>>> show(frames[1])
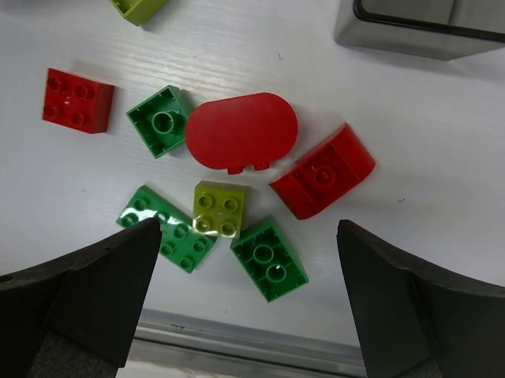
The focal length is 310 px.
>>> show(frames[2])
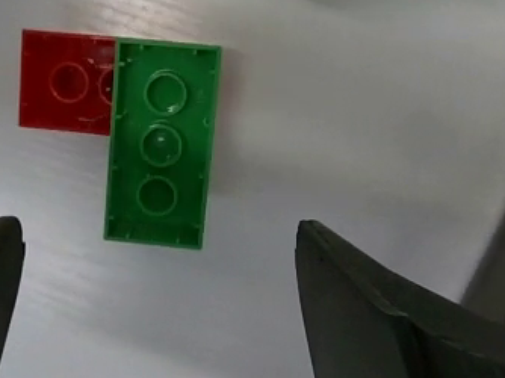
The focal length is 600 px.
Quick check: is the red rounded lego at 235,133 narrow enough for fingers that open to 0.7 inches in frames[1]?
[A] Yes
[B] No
[B] No
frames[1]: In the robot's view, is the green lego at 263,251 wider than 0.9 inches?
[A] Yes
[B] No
[A] Yes
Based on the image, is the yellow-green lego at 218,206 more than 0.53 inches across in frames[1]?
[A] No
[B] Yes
[B] Yes
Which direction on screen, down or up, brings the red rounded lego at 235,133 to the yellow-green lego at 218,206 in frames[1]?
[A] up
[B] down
[B] down
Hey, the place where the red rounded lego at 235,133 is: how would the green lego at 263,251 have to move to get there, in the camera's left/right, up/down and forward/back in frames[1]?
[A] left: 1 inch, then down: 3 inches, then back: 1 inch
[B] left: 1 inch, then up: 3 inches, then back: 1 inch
[B] left: 1 inch, then up: 3 inches, then back: 1 inch
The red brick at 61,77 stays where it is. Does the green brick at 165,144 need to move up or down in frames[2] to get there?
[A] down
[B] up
[B] up
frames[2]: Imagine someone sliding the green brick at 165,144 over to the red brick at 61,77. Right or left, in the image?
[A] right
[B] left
[B] left
